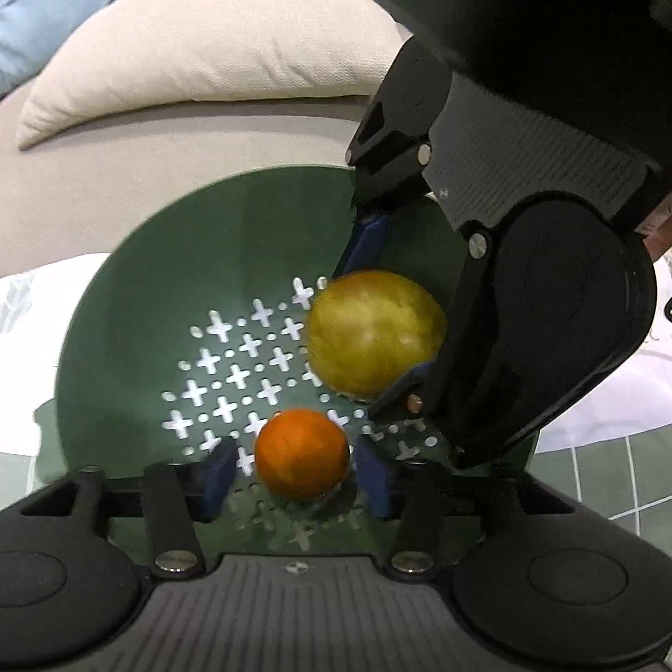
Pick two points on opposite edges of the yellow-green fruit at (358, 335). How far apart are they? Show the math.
Physical size ≈ 6.6 cm
Endpoints: (311, 368), (424, 290)
Size in the image = √((424 - 311)² + (368 - 290)²) = 137 px
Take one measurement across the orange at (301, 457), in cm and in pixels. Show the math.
Physical size ≈ 3.9 cm
Endpoints: (301, 408), (301, 500)
Size in the image = 500 - 408 = 92 px
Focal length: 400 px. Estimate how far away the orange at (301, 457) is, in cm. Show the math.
Distance from the camera = focal length · physical size / size in the image = 400 · 3.9 / 92 = 17.0 cm
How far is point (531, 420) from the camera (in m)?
0.086
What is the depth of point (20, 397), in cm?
23.2
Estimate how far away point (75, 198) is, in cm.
31.2
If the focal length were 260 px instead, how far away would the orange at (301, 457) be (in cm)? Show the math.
Distance from the camera = focal length · physical size / size in the image = 260 · 3.9 / 92 = 11.0 cm
